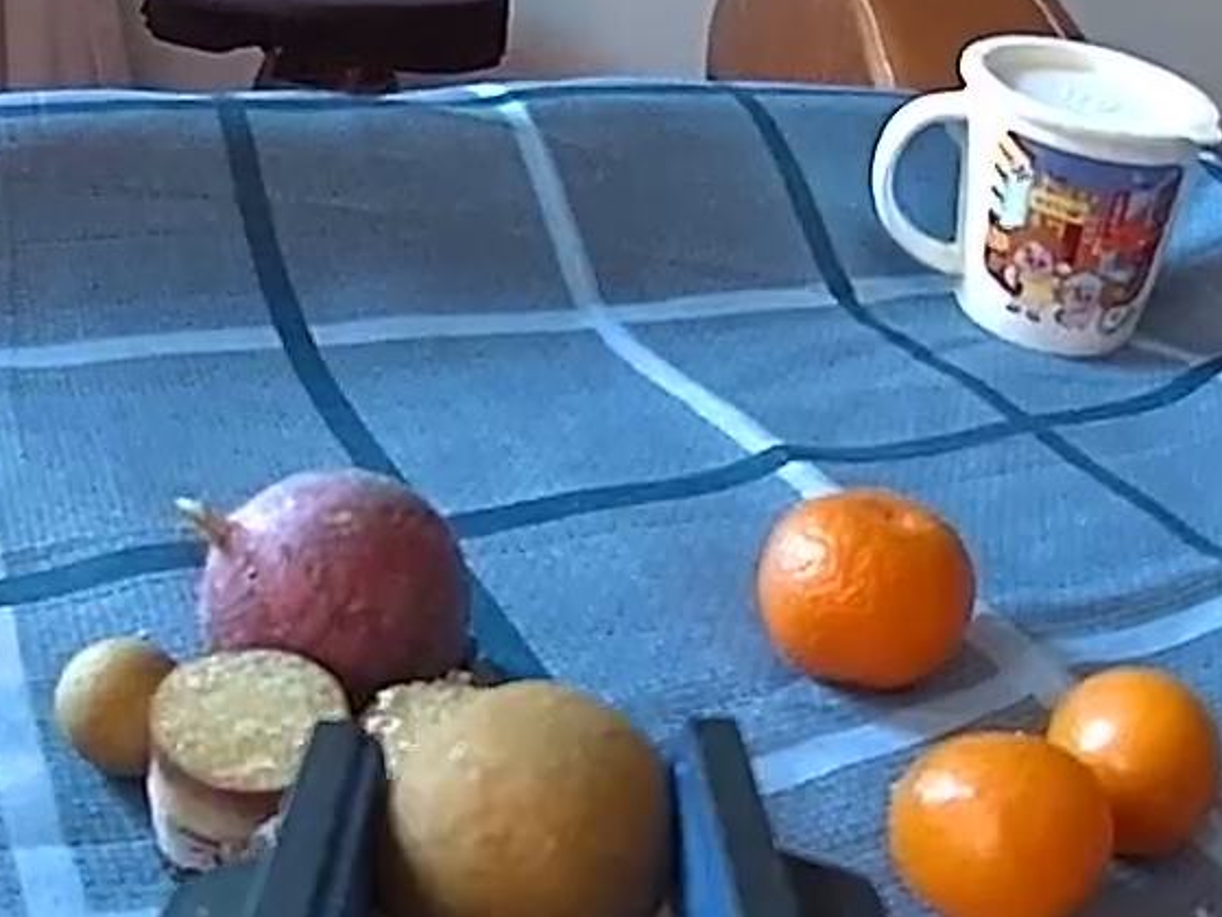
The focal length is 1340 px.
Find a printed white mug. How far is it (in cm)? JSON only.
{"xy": [1076, 164], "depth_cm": 42.3}
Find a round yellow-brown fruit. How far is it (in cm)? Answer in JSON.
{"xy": [531, 804], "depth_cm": 10.3}
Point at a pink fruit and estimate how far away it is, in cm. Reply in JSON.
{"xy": [337, 568], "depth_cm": 22.9}
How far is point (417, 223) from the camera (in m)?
0.441
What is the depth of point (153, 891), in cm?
21.1
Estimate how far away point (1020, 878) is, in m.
0.202
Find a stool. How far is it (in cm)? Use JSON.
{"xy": [324, 16], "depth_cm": 198.0}
